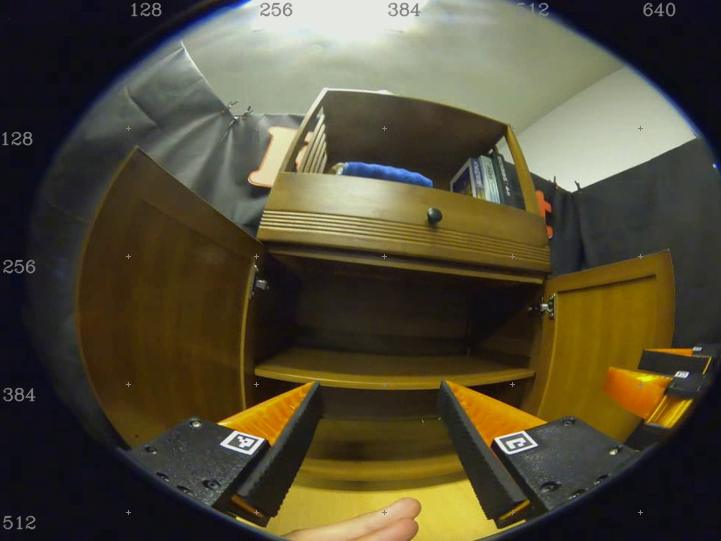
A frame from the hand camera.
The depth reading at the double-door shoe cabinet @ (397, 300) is 64.7 centimetres.
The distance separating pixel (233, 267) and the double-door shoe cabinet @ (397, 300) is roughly 46.7 centimetres.
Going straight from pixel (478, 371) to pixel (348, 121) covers 79.6 centimetres.
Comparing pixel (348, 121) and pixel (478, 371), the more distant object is pixel (348, 121).
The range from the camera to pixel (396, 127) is 58.4 centimetres.
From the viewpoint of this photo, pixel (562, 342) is 28.4 centimetres away.
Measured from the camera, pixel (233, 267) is 27.2 centimetres away.
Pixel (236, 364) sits 27.1 centimetres from the camera.
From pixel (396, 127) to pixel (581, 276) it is 63.7 centimetres.
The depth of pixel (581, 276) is 26.9 centimetres.
